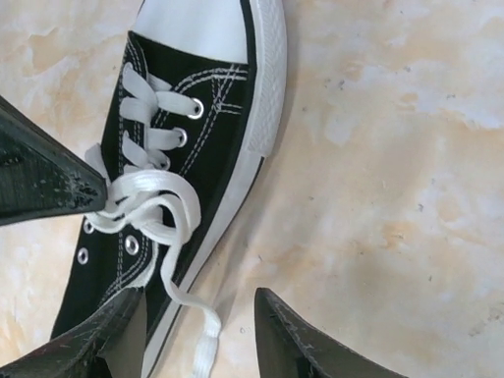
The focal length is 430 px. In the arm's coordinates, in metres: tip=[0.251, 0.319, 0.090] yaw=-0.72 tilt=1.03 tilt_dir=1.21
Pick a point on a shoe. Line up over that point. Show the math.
Shoe: at (183, 149)
Going straight down, the gripper lands at: (274, 287)
Gap right in the image ≈ -0.036 m
Gap up in the image ≈ 0.068 m
Image right, in the arm's axes = (cos(yaw), sin(yaw)) = (cos(-0.72), sin(-0.72)) = (0.752, -0.659)
Image up, in the arm's axes = (-sin(yaw), cos(yaw)) = (0.659, 0.752)
Move = gap right × image right + gap up × image up = -0.036 × (0.752, -0.659) + 0.068 × (0.659, 0.752) = (0.018, 0.075) m
Target = tip + move = (0.251, 0.319) + (0.018, 0.075) = (0.269, 0.394) m
Length of the move = √(0.018² + 0.075²) = 0.077 m
Lined up before moving (within 0.02 m)? 0.077 ≥ 0.02, so no
